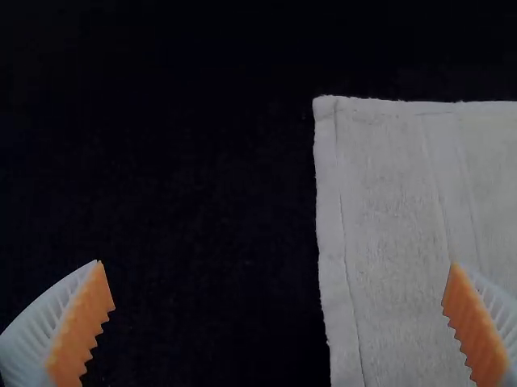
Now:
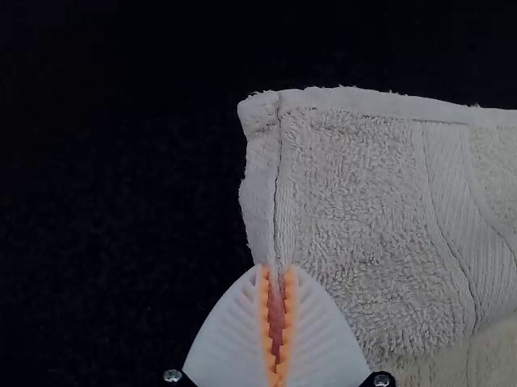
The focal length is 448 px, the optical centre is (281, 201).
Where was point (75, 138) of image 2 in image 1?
[184, 112]
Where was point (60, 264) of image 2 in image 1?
[159, 211]
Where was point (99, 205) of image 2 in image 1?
[201, 168]
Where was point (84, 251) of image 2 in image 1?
[183, 202]
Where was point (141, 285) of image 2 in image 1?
[230, 234]
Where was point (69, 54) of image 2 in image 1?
[180, 41]
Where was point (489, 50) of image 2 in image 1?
out of view
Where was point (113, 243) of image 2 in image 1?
[210, 199]
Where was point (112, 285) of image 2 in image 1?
[205, 231]
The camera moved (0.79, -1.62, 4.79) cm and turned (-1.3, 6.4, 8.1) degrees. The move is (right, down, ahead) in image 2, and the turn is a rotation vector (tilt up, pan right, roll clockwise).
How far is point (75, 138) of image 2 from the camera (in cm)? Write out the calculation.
Match in image 1: (184, 112)
Lens distortion: too large to triangulate
Depth ~ 18.8 cm
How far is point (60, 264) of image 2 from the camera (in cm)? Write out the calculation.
Match in image 1: (159, 211)
Lens distortion: too large to triangulate
Depth ~ 16.5 cm
